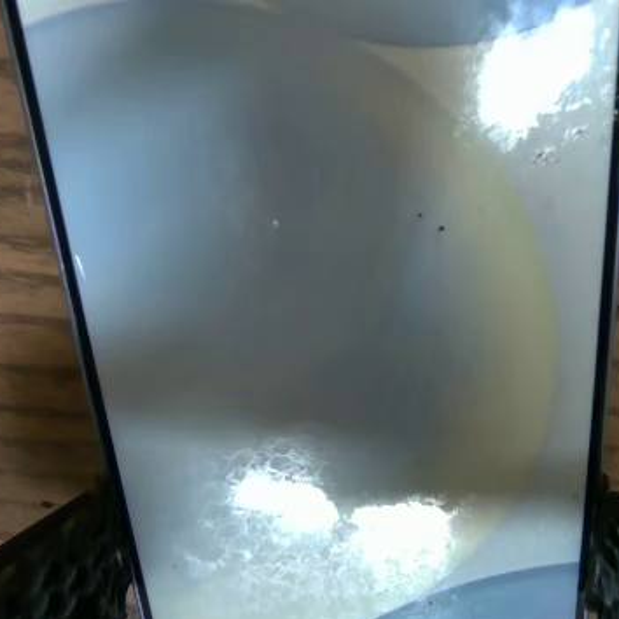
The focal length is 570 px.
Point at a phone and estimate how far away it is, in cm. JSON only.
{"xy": [333, 165], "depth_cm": 7.3}
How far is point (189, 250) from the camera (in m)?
0.077
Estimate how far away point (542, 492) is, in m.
0.088
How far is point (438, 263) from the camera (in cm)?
7.7
